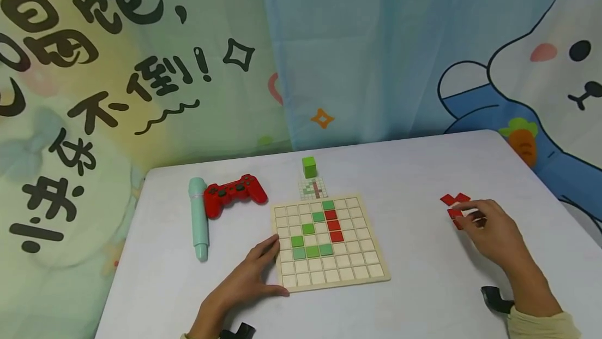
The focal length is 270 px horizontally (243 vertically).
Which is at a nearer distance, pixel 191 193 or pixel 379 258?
pixel 379 258

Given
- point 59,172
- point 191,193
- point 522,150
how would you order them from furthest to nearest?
point 522,150
point 191,193
point 59,172

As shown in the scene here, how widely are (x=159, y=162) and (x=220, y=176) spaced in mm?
202

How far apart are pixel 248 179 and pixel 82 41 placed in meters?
0.437

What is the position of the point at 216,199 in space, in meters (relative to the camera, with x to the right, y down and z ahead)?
(-0.201, 0.081, 0.628)

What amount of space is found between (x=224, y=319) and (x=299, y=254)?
0.640ft

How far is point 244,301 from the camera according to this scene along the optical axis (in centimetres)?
48.6

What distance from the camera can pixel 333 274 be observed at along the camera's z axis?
21.62 inches

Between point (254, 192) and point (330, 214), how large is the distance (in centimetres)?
19.2

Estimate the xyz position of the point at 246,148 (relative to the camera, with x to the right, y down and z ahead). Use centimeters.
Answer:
(-16.4, -6.8, 79.1)

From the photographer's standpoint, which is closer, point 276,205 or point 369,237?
point 369,237

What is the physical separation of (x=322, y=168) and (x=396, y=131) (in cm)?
26.4

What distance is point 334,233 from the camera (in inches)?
23.72

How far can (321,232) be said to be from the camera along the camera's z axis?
1.991 ft

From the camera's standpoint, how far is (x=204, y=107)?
0.656 metres

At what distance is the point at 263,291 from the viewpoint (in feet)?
1.643

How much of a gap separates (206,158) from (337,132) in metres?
0.398

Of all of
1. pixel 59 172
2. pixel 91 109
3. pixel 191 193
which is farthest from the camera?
pixel 191 193

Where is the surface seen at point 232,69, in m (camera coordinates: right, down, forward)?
(-0.149, -0.240, 0.573)

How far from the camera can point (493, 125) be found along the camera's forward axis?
0.758m

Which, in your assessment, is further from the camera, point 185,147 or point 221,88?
point 185,147

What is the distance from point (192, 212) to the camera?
625 mm

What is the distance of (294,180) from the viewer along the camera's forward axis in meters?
0.705
